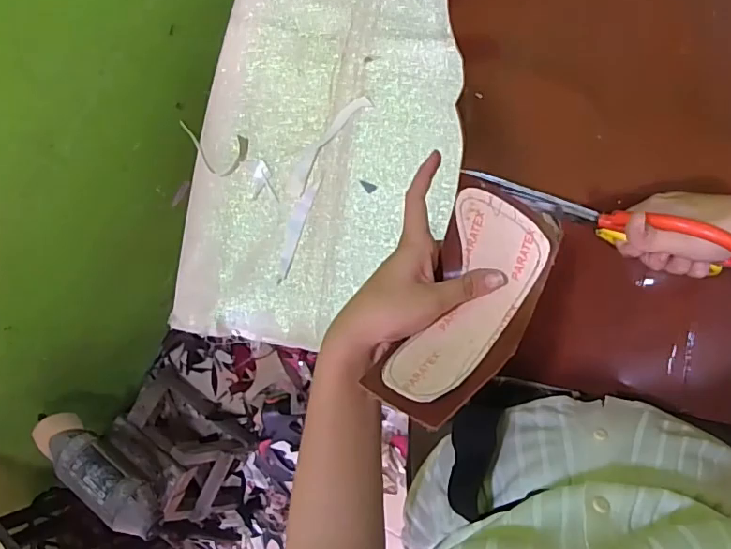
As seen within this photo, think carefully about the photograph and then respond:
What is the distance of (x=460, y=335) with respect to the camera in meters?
0.395

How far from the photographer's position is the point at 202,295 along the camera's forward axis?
0.601 metres

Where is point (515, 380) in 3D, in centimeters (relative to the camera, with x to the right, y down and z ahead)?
(13.2, 9.8, 50.6)

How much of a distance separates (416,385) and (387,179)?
24.6cm

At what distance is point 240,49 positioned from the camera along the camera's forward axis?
0.583 m

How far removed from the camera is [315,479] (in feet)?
1.312

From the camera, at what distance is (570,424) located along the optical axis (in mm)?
411

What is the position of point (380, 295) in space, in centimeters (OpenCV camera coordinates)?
(1.0, 1.5, 40.1)

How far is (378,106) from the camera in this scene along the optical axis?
55.6cm

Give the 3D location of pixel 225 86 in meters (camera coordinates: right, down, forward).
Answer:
(-0.157, -0.193, 0.589)

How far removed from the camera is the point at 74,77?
2.416ft

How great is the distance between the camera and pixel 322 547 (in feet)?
1.286

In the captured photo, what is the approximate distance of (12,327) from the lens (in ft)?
3.016
